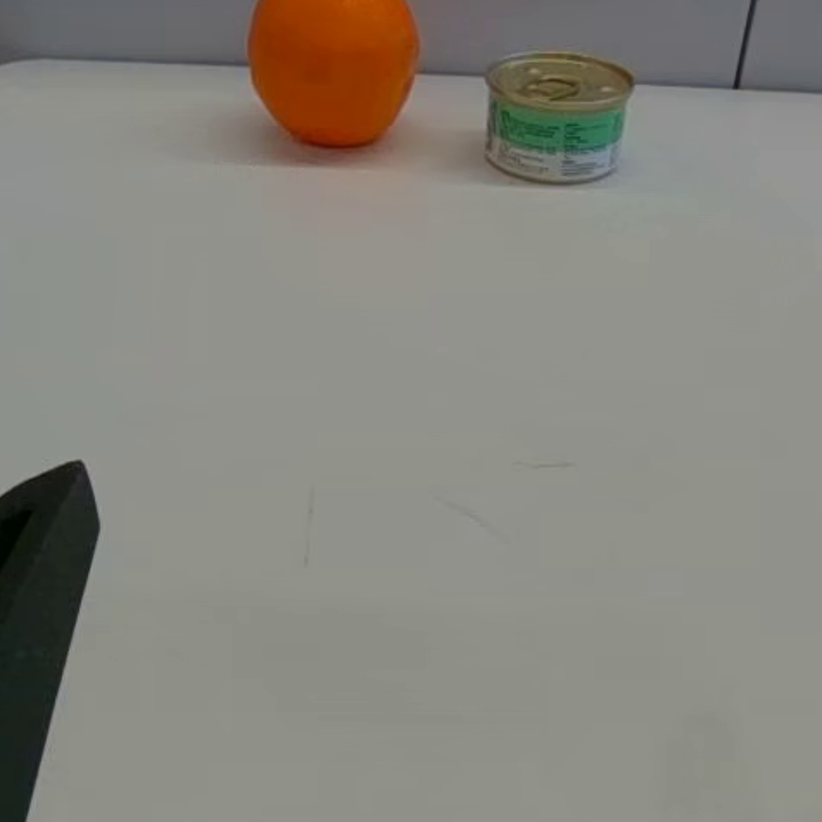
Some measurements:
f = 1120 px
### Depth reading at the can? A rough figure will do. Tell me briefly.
Looking through the camera, the can is about 48 centimeters away.

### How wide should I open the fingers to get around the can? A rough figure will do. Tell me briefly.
The can measures 6 centimeters across.

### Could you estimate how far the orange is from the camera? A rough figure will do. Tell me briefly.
The orange sits 46 centimeters from the camera.

